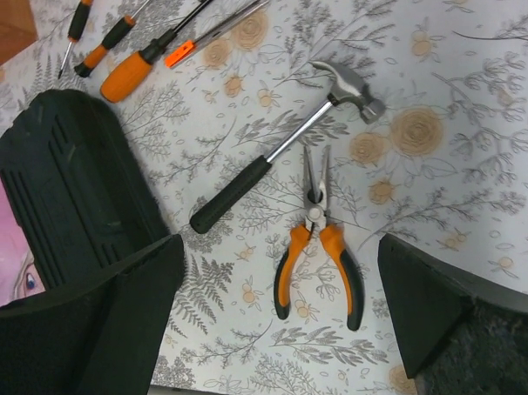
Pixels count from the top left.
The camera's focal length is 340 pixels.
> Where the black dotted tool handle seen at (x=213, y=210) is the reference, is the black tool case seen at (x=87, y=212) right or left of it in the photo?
Left
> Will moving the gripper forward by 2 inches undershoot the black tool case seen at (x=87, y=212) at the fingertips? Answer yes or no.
Yes
